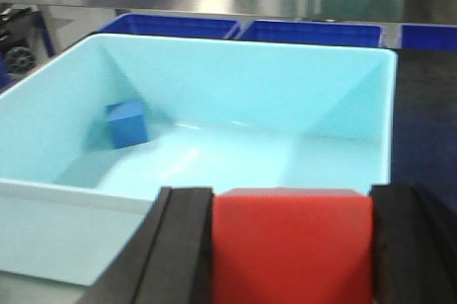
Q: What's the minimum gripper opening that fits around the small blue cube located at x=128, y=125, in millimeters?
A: 37 mm.
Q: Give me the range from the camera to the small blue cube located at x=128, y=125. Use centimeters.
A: 49.5 cm.
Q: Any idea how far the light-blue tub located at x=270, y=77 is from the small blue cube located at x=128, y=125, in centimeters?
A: 15.2 cm.
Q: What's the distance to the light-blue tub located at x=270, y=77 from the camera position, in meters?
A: 0.493 m.
